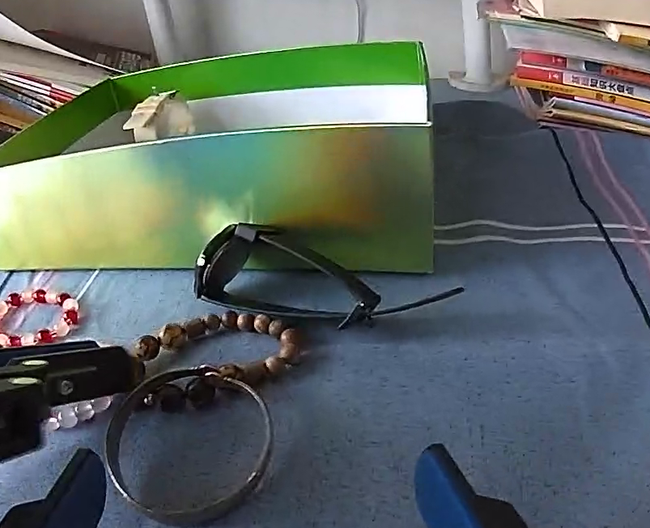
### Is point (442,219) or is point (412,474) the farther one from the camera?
point (442,219)

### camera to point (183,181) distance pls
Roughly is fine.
222 millimeters

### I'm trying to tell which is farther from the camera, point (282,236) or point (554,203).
point (554,203)

